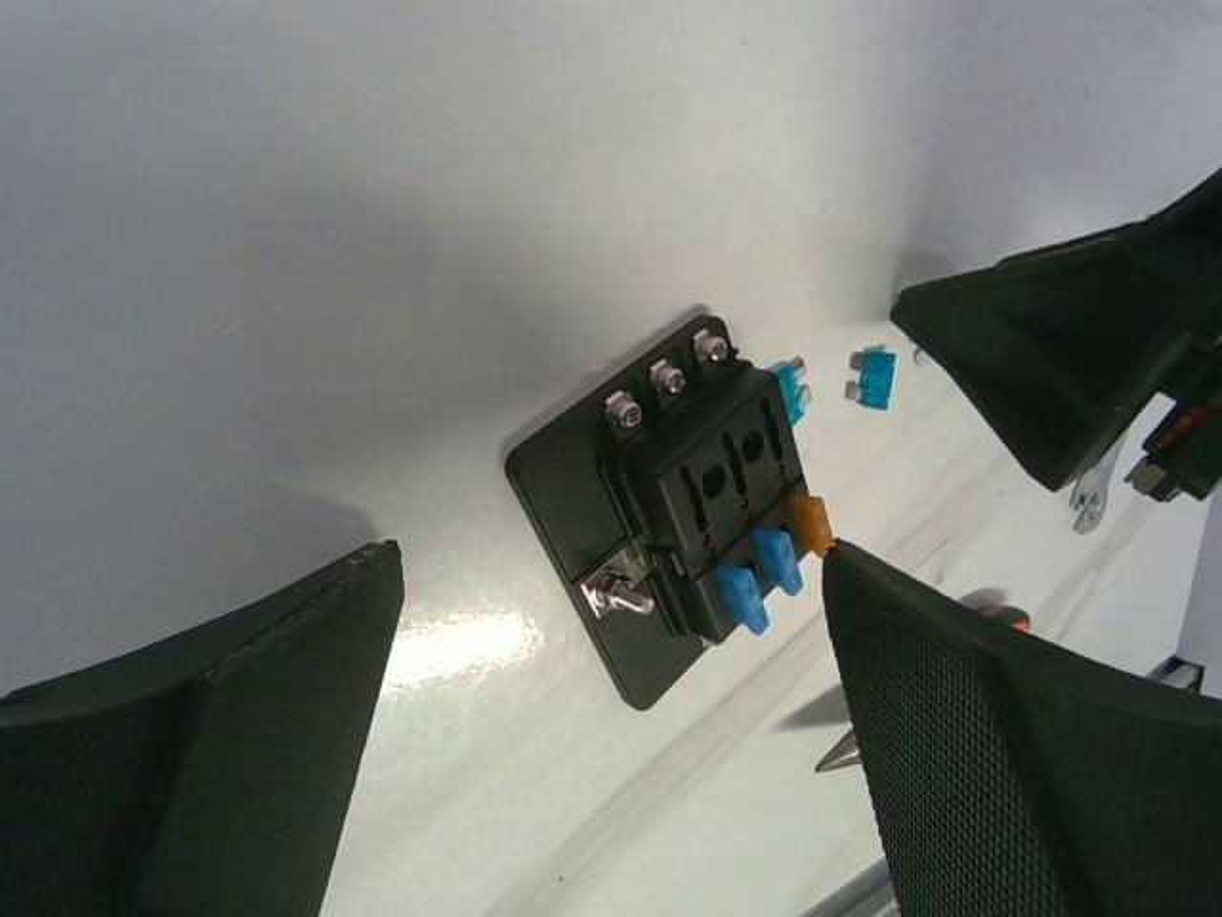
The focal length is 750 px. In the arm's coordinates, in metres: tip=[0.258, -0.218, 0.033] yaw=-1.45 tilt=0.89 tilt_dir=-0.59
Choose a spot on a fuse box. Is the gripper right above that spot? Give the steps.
Fuse box: pixel (688, 507)
Going straight down, the gripper lands at: (530, 529)
Offset right in the image ≈ 0.032 m
Offset up in the image ≈ 0.002 m
Image right, in the arm's axes = (cos(yaw), sin(yaw)) = (cos(-1.45), sin(-1.45)) = (0.121, -0.993)
Image up, in the arm's axes = (-sin(yaw), cos(yaw)) = (0.993, 0.121)
Move = offset right × image right + offset up × image up = 0.032 × (0.121, -0.993) + 0.002 × (0.993, 0.121) = (0.006, -0.032) m
New position = tip + move = (0.258, -0.218) + (0.006, -0.032) = (0.264, -0.250) m
Distance to move = √(0.006² + (-0.032)²) = 0.033 m
Lined up (within 0.02 m)? 0.033 ≥ 0.02, so no
